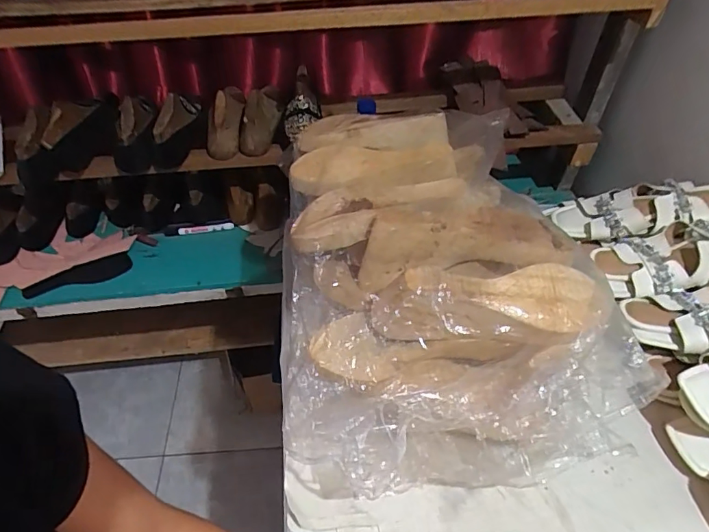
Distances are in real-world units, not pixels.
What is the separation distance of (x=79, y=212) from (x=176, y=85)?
36.9 centimetres

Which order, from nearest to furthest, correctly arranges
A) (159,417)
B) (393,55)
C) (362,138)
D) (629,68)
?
1. (362,138)
2. (629,68)
3. (393,55)
4. (159,417)

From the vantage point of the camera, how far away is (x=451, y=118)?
70.5 cm

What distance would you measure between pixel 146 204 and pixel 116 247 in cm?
11.1

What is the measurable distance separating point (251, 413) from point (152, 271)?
0.586m

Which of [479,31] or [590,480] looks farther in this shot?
[479,31]

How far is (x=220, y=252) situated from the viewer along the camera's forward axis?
1.000 metres

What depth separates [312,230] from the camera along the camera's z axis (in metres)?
0.536

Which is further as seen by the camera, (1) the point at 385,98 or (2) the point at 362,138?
(1) the point at 385,98

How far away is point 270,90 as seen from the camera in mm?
1016

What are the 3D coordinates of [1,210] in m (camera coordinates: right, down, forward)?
(-0.762, -0.120, 0.987)

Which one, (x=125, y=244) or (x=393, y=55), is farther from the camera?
(x=393, y=55)

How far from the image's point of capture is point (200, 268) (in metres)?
0.966

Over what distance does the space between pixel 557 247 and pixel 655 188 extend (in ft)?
1.394

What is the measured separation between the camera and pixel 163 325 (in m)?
1.379

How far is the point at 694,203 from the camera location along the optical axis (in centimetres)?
74.2

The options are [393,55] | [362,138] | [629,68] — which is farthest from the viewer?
[393,55]

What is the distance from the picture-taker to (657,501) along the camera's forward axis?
20.66 inches

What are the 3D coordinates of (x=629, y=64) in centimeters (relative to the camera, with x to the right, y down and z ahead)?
(54.2, -39.8, 94.6)

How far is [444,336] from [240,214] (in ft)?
2.259

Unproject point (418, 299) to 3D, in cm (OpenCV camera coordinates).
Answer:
(5.8, 3.0, 42.6)

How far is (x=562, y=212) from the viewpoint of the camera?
2.631 feet

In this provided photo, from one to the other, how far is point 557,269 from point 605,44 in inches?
26.93
